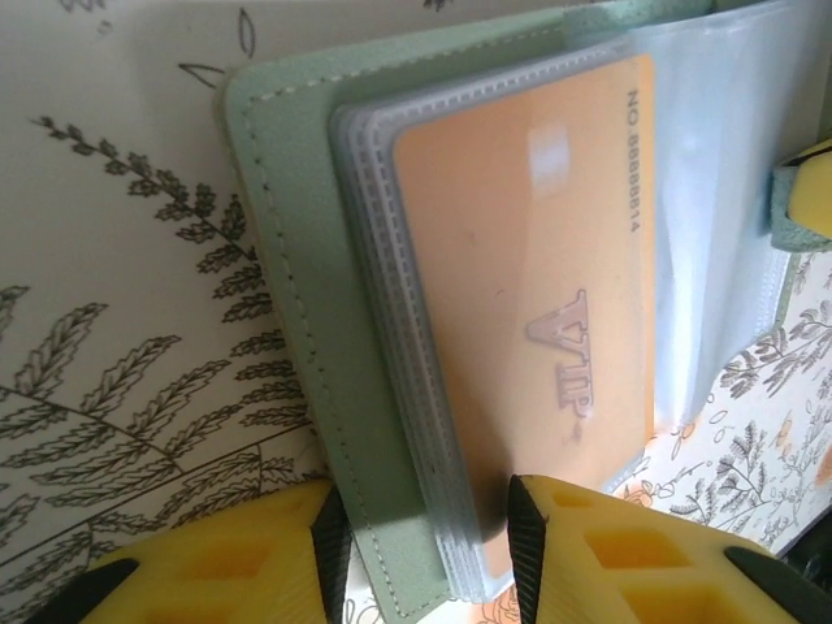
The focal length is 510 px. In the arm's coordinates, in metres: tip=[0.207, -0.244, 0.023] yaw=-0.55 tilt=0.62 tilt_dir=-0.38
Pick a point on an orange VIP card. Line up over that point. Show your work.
Orange VIP card: at (527, 187)
Where the gripper would land: (430, 498)
Gap right in the image ≈ 0.013 m
Gap up in the image ≈ 0.056 m
Image right, in the arm's axes = (cos(yaw), sin(yaw)) = (cos(-0.55), sin(-0.55)) = (0.853, -0.523)
Image up, in the arm's axes = (-sin(yaw), cos(yaw)) = (0.523, 0.853)
Move = gap right × image right + gap up × image up = 0.013 × (0.853, -0.523) + 0.056 × (0.523, 0.853) = (0.040, 0.041) m
New position = tip + move = (0.207, -0.244) + (0.040, 0.041) = (0.247, -0.203) m
Distance to move = √(0.040² + 0.041²) = 0.057 m
Lined up to begin with (within 0.02 m)? 0.057 ≥ 0.02, so no
